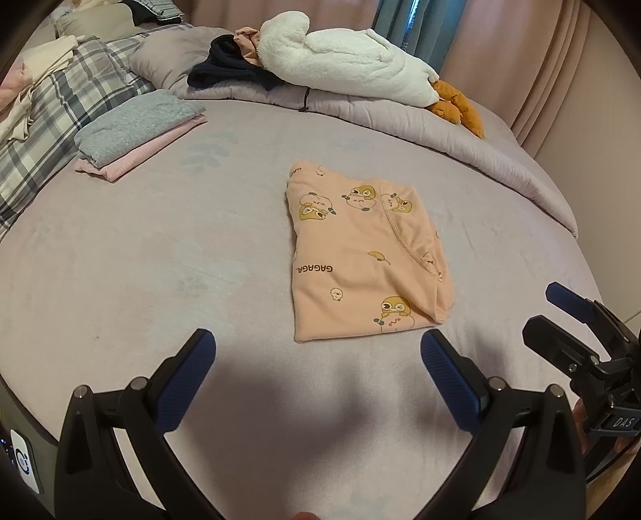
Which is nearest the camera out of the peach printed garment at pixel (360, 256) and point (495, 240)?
The peach printed garment at pixel (360, 256)
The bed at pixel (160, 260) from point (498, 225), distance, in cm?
58.8 cm
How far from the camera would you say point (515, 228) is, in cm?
43.9 cm
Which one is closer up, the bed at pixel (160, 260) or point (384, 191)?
The bed at pixel (160, 260)
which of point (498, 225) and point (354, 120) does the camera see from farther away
Point (354, 120)
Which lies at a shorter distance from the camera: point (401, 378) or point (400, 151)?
Point (401, 378)
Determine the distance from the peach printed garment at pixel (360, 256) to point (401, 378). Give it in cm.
12.8 cm
